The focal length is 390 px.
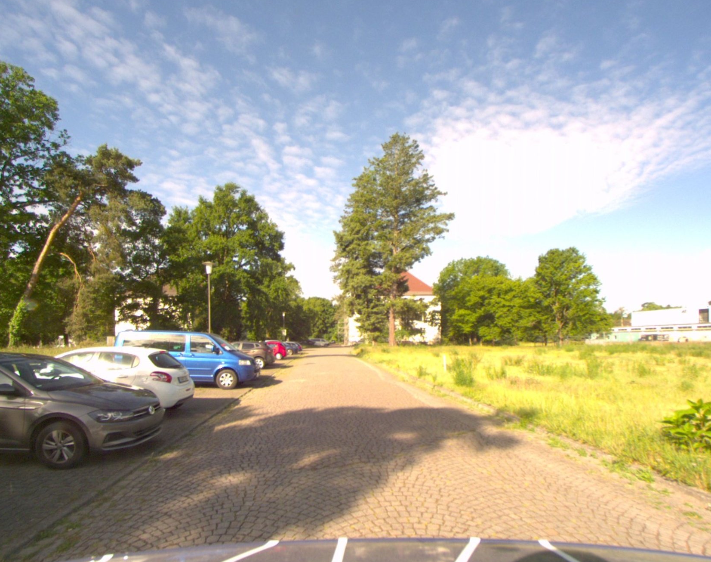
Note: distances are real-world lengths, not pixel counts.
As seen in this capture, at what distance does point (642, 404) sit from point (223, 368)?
11656 mm

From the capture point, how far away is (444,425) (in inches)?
295

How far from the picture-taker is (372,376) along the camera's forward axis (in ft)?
57.3

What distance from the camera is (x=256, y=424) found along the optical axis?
765cm

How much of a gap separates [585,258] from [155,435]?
4854 centimetres

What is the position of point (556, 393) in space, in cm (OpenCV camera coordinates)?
(528, 294, 1011)

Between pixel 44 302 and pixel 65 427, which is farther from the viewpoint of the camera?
pixel 44 302

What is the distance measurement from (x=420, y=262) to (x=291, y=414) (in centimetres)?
5192

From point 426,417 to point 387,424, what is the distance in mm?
1210

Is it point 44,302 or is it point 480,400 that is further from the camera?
point 44,302

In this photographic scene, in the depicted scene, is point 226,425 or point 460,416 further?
point 460,416

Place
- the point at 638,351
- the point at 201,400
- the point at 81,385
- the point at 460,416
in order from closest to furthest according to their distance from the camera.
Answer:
the point at 81,385 < the point at 460,416 < the point at 201,400 < the point at 638,351

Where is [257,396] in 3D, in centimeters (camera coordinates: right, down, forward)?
(-315, 368, 1206)

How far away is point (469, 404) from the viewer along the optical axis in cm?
969

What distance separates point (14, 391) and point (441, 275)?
260 feet

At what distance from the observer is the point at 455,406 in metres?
9.99

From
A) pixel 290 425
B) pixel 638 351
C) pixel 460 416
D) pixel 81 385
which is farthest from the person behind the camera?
pixel 638 351

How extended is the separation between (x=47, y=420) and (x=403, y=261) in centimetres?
4666

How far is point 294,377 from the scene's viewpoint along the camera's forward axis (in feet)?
56.8

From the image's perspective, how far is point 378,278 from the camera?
53.9 m

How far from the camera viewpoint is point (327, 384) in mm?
14338

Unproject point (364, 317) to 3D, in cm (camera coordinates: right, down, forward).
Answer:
(122, 521, 5472)

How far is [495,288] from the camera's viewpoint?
192 feet
